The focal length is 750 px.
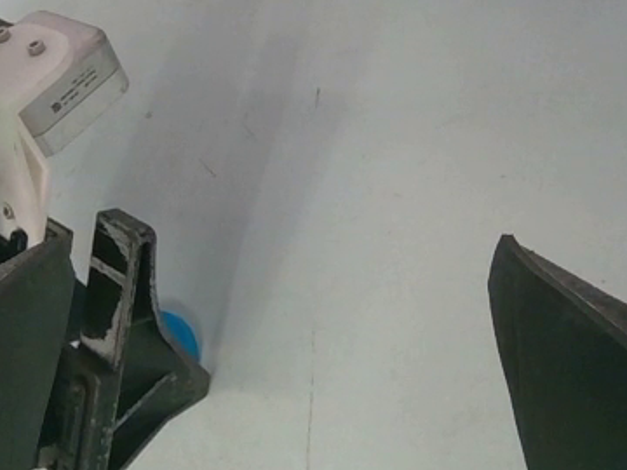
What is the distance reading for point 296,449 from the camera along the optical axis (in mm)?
318

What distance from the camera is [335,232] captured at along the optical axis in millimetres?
338

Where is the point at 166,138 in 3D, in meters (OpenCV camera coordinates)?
(-0.080, -0.052, 0.400)

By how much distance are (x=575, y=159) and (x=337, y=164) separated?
10.5 cm

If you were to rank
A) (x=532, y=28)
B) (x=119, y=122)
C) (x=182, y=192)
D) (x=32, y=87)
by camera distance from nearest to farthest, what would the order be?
(x=32, y=87), (x=532, y=28), (x=182, y=192), (x=119, y=122)

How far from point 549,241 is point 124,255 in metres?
0.161

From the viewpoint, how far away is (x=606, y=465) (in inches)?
4.02

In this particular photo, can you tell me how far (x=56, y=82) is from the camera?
222 millimetres

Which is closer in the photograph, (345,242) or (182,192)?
(345,242)

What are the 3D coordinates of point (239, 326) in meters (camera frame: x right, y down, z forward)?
(-0.034, 0.041, 0.346)

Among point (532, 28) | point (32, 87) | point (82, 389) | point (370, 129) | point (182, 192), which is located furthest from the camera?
point (182, 192)

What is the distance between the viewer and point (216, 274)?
360 millimetres

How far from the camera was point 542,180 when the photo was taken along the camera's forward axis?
0.990ft

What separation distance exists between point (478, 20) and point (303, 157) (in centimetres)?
10.1

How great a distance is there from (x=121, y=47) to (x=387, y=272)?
0.226 meters

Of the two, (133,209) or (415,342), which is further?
(133,209)

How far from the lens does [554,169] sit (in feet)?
0.988

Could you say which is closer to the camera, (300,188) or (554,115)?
(554,115)

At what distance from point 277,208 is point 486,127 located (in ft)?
0.337

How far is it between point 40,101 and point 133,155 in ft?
0.615

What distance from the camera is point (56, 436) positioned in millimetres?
262

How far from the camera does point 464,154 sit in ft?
1.051

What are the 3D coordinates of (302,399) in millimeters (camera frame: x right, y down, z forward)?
(-5, 69, 323)
